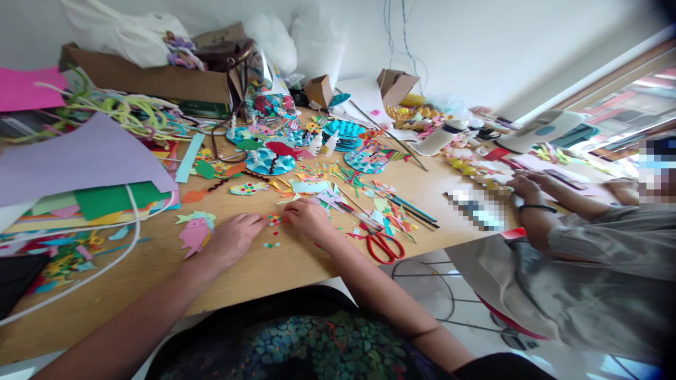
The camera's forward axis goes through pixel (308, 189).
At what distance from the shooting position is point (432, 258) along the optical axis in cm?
110.2

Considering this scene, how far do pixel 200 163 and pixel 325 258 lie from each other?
0.40 m

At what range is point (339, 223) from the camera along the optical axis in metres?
0.37

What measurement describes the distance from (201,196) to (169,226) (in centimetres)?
9.0

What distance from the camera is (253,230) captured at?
27.0cm

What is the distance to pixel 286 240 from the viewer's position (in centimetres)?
31.7

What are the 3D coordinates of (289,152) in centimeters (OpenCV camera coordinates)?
(-4.4, -11.2, 38.0)

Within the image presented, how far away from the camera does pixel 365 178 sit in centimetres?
49.9

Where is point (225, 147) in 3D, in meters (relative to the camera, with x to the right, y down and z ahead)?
(-0.236, -0.159, 0.470)

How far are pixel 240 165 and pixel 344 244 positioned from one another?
0.35 meters

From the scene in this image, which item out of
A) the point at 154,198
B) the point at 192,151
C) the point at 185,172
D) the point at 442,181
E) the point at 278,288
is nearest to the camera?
the point at 278,288

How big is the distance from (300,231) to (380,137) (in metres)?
0.70

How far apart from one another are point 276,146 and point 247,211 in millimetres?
198

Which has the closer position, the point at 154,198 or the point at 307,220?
the point at 307,220

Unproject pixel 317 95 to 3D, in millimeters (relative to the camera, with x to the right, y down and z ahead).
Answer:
(37, -553, 731)

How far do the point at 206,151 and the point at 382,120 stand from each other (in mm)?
820

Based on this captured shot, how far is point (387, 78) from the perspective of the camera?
2.813 ft

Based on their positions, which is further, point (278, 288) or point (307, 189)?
point (307, 189)

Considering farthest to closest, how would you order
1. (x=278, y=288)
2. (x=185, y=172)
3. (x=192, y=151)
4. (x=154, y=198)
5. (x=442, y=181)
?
(x=442, y=181)
(x=192, y=151)
(x=185, y=172)
(x=154, y=198)
(x=278, y=288)

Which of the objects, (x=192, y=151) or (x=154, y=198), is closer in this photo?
(x=154, y=198)

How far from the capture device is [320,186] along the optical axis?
429 mm

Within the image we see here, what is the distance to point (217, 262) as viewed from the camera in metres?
0.23

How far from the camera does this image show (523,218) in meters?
0.51
